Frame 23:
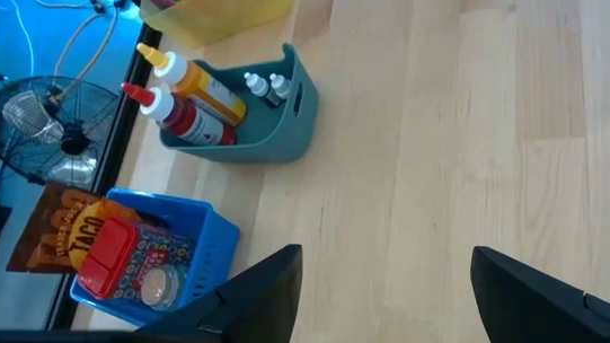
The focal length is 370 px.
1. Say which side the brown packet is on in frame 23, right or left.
Left.
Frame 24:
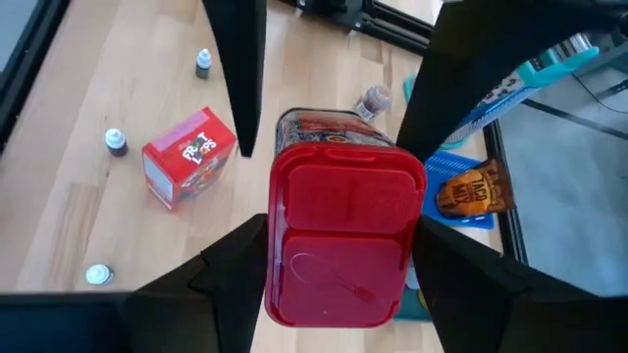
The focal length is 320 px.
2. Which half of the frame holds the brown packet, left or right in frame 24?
Right.
